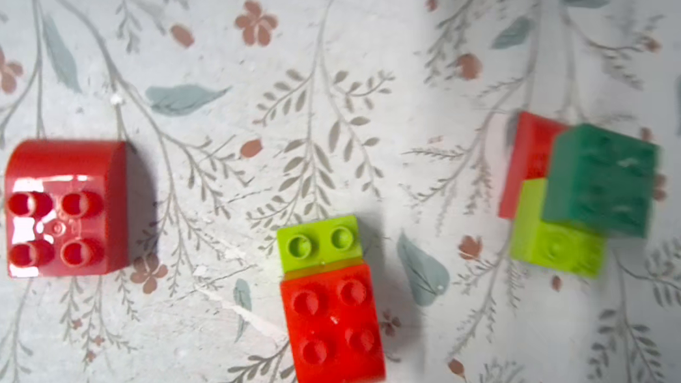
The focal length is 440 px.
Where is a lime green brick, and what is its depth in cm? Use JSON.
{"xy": [551, 245], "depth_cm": 16.9}
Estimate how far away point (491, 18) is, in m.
0.202
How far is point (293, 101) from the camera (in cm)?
18.5
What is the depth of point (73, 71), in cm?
16.9
